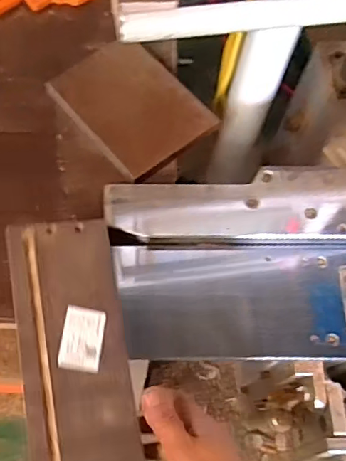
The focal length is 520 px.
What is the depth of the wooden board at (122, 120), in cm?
68.4
